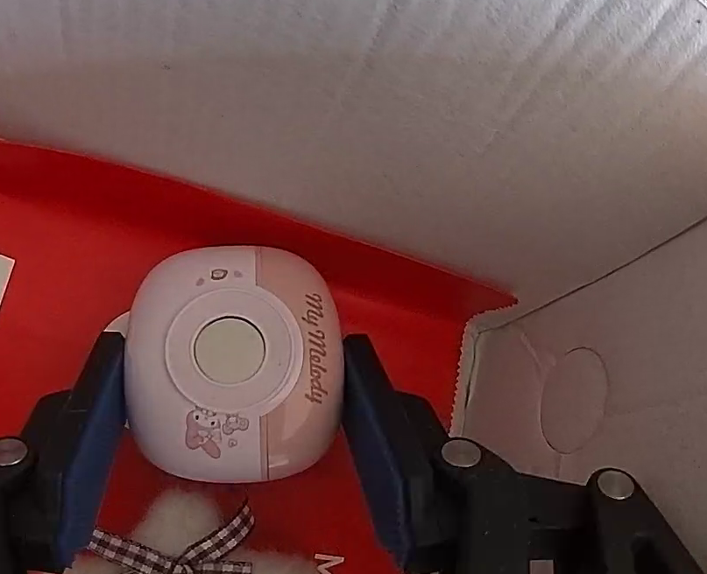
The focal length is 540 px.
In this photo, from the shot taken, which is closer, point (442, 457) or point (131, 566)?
point (442, 457)

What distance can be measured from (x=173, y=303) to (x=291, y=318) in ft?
0.07

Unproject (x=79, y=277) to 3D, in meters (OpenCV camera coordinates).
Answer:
(-0.063, -0.001, 0.114)

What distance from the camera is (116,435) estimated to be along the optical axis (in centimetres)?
9.5

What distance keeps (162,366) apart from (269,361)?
20 millimetres

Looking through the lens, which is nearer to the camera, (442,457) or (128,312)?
(442,457)

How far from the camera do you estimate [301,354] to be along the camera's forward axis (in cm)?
10.1

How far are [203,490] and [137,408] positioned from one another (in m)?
0.03

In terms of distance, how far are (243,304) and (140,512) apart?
0.06 meters

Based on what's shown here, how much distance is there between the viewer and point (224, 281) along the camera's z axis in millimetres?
104

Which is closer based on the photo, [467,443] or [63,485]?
[63,485]

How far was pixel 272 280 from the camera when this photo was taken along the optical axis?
0.11 m

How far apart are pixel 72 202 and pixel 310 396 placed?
0.233 ft

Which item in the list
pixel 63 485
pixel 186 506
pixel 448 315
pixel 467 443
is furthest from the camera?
pixel 448 315

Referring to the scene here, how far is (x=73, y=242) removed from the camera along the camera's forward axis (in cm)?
11.5

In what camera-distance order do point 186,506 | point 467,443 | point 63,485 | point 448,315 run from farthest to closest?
point 448,315 → point 186,506 → point 467,443 → point 63,485

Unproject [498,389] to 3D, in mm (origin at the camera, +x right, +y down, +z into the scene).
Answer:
(37, 26, 132)

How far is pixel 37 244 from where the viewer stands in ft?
0.37

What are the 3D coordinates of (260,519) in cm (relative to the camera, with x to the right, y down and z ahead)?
(-1.9, 5.5, 11.7)

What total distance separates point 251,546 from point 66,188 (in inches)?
3.69

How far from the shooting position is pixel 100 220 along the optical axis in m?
0.12

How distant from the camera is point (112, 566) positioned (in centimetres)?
10.3

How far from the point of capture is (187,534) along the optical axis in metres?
0.11
